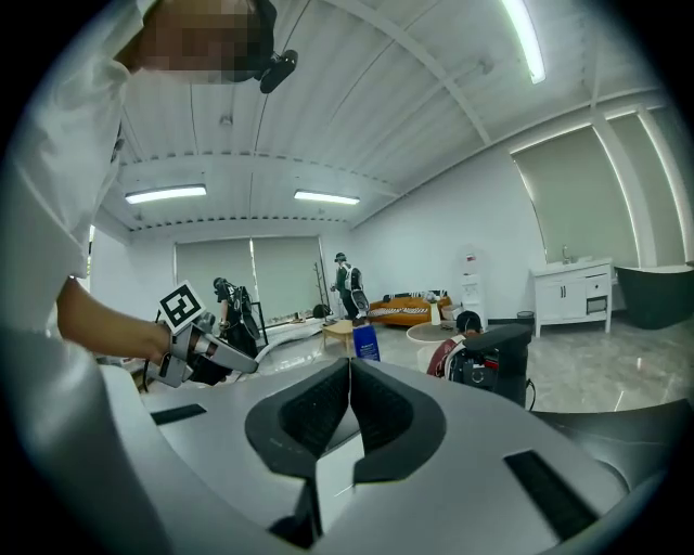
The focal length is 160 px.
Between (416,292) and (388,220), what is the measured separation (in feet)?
5.686

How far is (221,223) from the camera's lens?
292.9 centimetres

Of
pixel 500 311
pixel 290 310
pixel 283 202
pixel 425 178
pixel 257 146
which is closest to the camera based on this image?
pixel 257 146

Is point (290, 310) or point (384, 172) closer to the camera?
point (384, 172)

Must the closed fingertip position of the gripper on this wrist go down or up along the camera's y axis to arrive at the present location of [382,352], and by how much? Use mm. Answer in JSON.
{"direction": "down", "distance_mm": 1031}

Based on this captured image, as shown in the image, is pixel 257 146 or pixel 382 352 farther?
pixel 382 352

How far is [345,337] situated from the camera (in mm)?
2075

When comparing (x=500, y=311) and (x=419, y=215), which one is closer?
(x=500, y=311)

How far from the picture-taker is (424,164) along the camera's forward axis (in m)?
2.370

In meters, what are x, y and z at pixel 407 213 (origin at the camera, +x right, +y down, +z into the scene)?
(1.187, -1.356, 3.178)

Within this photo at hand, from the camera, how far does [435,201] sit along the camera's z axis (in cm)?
264.5

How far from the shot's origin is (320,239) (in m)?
4.221

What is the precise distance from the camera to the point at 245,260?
331.4cm

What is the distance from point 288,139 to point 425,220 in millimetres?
2618

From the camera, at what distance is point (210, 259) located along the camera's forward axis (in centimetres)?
288.6

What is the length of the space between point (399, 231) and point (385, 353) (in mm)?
2494

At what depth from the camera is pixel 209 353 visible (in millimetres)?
191

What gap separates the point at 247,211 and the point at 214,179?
119.0 cm

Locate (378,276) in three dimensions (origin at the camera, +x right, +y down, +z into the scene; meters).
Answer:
(0.721, -0.021, 4.058)

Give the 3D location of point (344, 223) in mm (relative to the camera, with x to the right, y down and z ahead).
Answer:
(-177, -1592, 4668)

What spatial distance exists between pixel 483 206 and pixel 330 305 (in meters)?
3.858

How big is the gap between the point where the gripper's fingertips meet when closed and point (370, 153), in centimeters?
271.2

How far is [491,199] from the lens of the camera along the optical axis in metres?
1.881

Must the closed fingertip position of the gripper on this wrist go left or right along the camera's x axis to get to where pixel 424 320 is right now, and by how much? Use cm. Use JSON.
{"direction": "right", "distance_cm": 118.7}

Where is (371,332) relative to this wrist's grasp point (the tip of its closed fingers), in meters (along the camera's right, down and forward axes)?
(0.057, 0.075, 0.265)

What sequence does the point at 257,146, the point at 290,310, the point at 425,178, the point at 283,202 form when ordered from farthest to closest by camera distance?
the point at 290,310 → the point at 283,202 → the point at 425,178 → the point at 257,146

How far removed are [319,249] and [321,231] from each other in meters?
0.501
